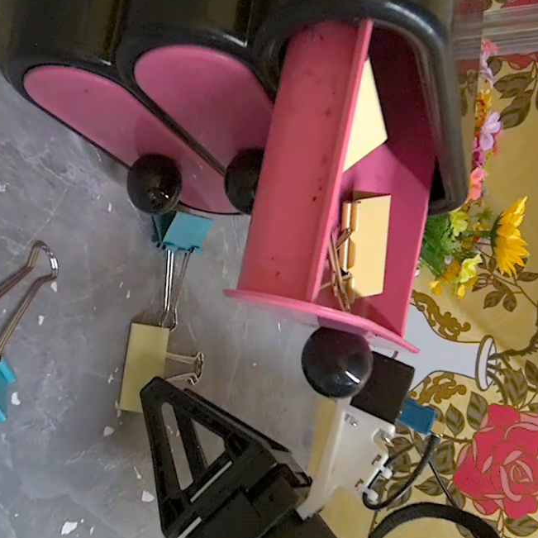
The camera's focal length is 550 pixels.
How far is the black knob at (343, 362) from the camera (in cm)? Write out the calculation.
True size ≈ 3.3 cm
Edge pixels: (302, 362), (372, 362)
Size in the image = 372 − 302 = 70 px
Distance = focal length × true size ÷ size in the image = 550 × 3.3 ÷ 70 = 25.9 cm
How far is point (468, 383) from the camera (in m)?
0.716
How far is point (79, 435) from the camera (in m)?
0.311
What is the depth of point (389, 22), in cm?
16.9
